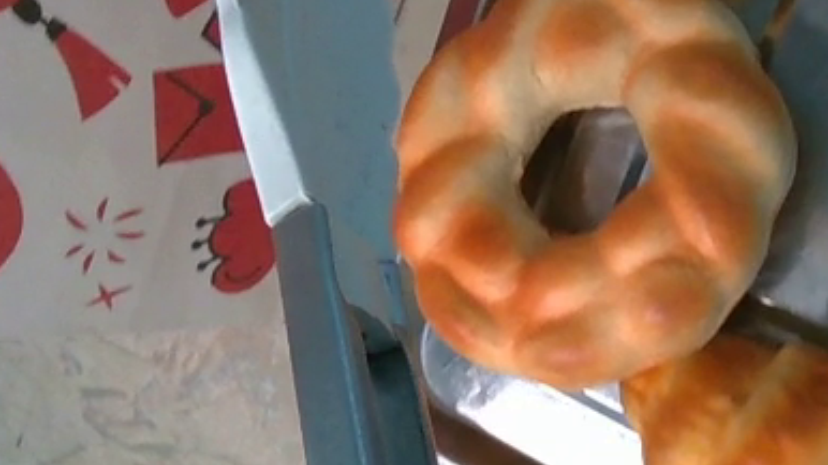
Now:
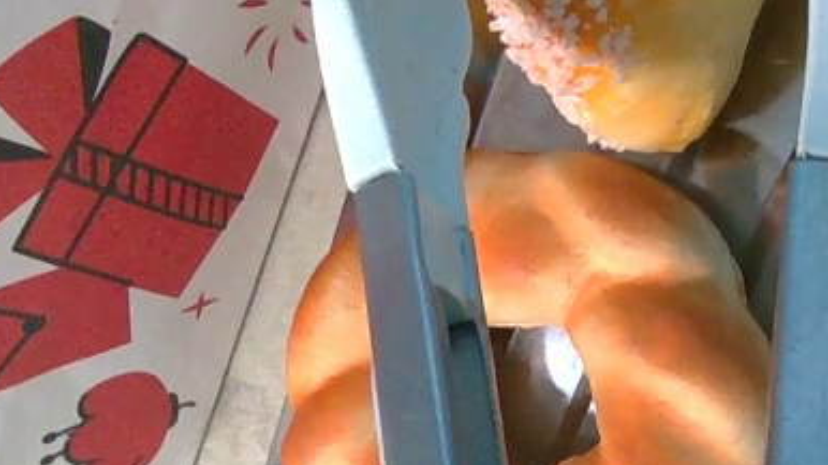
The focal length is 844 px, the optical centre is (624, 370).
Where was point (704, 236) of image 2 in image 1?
[728, 14]
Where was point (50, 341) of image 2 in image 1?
[213, 128]
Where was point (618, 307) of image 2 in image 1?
[664, 62]
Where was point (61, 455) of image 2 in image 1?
[206, 243]
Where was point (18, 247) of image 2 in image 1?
[205, 33]
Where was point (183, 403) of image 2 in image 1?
hidden
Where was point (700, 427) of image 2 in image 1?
[730, 138]
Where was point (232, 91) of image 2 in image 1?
out of view
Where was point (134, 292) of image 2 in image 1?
hidden
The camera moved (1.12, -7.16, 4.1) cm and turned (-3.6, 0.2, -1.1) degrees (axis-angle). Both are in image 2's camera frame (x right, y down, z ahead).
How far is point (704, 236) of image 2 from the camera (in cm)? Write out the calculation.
Match in image 1: (728, 14)
Lens distortion: small
Without the rotation = (728, 14) rotated by (3.6, -0.2, 1.1) degrees = (736, -48)
Shift in y = -48 - 236 = -284 px
Pixels from centre = -48 - 370 = -418 px
Depth = (focal length · move down - pixels from centre · move ahead) / shift = (844 · (-7.16) - (-418) · 4.1) / (-284) = (-6043.04 - (-1713.8)) / (-284) = -4329.24 / (-284) = 15.2 cm
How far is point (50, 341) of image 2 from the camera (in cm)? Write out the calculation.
Match in image 1: (213, 128)
Lens distortion: small
Without the rotation = (213, 128) rotated by (3.6, -0.2, 1.1) degrees = (206, 61)
Shift in y = 61 - 341 = -280 px
Pixels from centre = 61 - 370 = -309 px
Depth = (focal length · move down - pixels from centre · move ahead) / shift = (844 · (-7.16) - (-309) · 4.1) / (-280) = (-6043.04 - (-1266.9)) / (-280) = -4776.14 / (-280) = 17.1 cm
